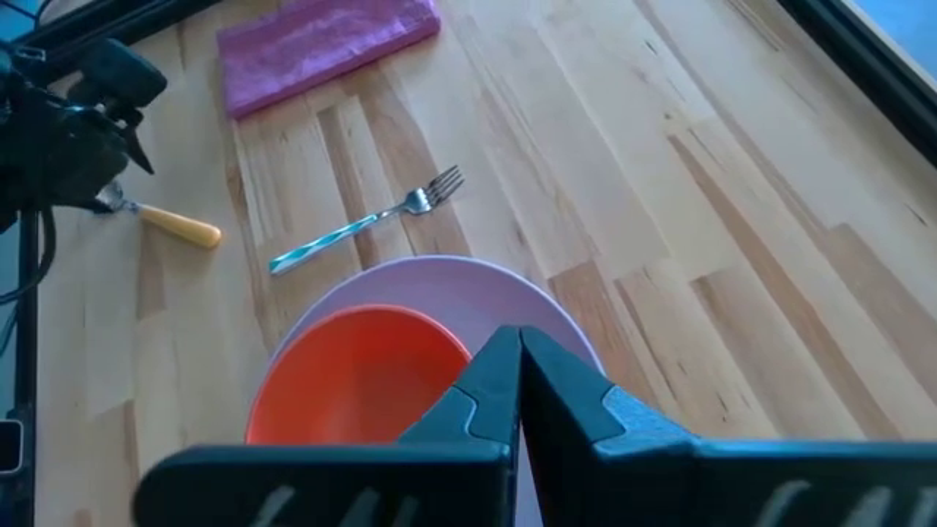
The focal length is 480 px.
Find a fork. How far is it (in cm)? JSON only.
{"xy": [425, 198], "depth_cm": 40.8}
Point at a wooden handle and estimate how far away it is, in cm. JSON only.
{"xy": [186, 227], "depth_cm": 44.5}
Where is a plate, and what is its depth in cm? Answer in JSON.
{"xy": [466, 292], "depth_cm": 35.3}
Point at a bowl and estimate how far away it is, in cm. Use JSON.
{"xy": [366, 371], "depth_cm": 33.5}
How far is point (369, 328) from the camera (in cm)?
30.3
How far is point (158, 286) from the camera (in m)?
0.44
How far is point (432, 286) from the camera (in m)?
0.36
